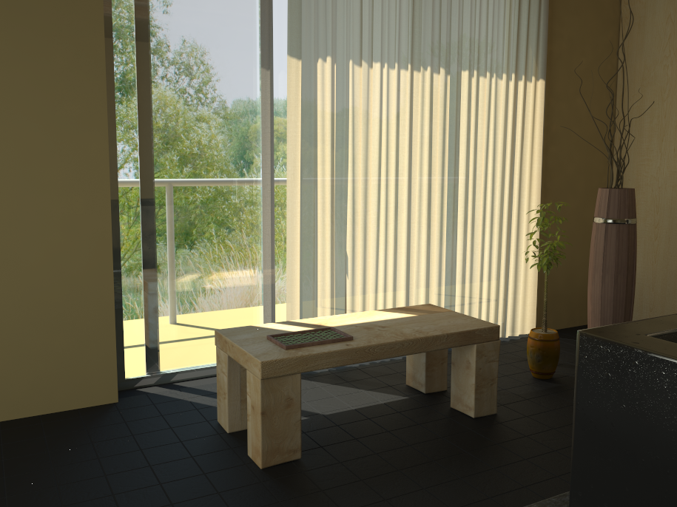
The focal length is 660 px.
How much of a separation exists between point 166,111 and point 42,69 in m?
0.59

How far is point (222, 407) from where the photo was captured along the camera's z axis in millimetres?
2741

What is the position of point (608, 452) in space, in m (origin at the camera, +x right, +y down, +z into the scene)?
(0.54, 0.40, 1.32)

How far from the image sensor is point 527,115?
13.0ft

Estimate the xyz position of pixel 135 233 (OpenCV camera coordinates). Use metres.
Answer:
(-0.97, -0.10, 3.16)

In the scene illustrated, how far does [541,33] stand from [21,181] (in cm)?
302

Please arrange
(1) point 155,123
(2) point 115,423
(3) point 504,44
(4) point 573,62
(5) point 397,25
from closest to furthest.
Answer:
(2) point 115,423
(1) point 155,123
(5) point 397,25
(3) point 504,44
(4) point 573,62

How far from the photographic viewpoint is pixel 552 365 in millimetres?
3330

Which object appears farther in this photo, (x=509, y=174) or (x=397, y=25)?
(x=509, y=174)

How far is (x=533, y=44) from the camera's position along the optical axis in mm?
3930

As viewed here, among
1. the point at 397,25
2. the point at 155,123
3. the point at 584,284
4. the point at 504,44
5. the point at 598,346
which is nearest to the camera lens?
the point at 598,346

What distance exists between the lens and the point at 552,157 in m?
4.18

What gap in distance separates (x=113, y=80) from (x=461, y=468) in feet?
7.40

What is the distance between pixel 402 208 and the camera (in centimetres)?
362

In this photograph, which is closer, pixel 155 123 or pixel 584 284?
pixel 155 123

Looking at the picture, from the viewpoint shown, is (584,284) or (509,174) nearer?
(509,174)

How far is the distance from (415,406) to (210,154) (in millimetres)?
1580

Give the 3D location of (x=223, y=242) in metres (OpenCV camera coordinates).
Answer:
(-0.59, -0.06, 3.38)

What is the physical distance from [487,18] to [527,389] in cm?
209

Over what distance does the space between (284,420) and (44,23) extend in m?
1.89

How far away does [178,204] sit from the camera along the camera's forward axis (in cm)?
324

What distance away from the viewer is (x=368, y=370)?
3.51 m

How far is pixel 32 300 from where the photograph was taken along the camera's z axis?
283 cm
